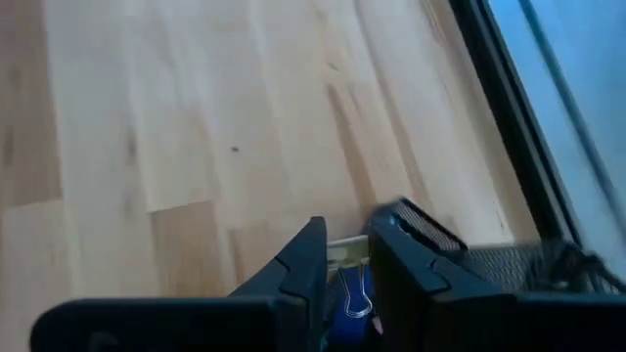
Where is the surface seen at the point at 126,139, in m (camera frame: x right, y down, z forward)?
(-0.126, -0.024, 0.207)

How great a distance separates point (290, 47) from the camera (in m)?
0.25

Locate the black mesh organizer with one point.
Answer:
(509, 256)

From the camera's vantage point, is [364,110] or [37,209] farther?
[364,110]

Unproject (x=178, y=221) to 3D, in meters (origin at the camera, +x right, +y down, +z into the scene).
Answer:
(-0.090, 0.028, 0.202)

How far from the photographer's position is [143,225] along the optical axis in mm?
197

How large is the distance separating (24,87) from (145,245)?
0.13m

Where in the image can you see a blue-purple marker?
(352,291)

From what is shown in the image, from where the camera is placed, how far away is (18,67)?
0.20 meters

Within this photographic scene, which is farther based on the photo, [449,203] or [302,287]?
[449,203]

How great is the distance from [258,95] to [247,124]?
0.02 metres

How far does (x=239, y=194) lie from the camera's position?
0.21 metres

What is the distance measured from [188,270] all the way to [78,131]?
0.11 meters

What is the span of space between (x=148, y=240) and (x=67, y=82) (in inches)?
4.61

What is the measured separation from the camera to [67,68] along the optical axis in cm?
20.8

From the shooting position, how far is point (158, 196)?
20.3cm

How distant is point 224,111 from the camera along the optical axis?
0.739 feet

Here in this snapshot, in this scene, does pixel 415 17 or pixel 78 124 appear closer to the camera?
pixel 78 124

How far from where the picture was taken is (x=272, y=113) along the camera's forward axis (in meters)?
0.23
